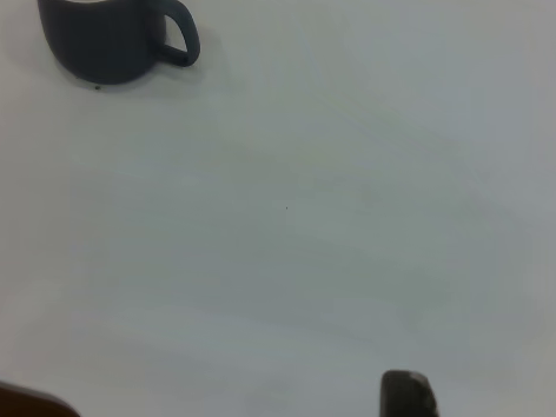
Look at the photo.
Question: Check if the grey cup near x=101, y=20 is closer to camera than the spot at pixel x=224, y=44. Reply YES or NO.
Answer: YES.

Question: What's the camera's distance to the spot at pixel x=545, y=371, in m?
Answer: 0.470 m.

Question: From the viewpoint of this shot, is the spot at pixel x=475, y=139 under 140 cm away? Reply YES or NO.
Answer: YES.

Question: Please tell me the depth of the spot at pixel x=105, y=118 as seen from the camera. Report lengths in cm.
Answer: 56.4 cm.

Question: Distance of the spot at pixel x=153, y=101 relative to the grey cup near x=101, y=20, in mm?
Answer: 79 mm.

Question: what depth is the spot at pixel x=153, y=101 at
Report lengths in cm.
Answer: 57.4 cm.

